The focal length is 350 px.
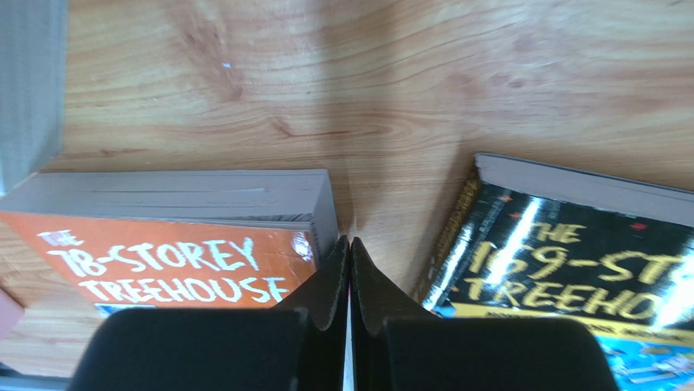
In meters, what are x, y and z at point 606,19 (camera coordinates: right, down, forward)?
(0.066, -0.046, 0.090)

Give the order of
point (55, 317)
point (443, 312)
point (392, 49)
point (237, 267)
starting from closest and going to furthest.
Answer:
1. point (392, 49)
2. point (237, 267)
3. point (443, 312)
4. point (55, 317)

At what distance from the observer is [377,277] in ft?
0.33

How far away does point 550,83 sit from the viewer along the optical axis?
0.10 meters

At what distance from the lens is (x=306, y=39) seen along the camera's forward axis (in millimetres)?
102

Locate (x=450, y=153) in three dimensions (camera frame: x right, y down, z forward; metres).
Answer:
(0.034, -0.016, 0.122)

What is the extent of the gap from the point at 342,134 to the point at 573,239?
0.284 feet

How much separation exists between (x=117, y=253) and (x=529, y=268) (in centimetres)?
15.4

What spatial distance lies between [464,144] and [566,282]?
0.219 feet

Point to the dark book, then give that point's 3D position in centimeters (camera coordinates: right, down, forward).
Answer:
[570,261], at (7.8, 2.2, 12.5)

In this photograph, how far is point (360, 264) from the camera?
0.11m

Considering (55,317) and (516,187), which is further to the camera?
(55,317)

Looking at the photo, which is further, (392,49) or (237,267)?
(237,267)

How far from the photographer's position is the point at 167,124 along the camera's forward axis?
0.13 meters

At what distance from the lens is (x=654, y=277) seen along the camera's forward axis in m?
0.12

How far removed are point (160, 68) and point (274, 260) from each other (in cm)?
7.4

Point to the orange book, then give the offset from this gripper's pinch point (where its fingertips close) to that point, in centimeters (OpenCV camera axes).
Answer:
(162, 261), offset (-7.0, 0.4, -1.9)

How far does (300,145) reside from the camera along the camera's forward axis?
0.418 feet

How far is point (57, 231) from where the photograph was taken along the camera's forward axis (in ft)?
0.42
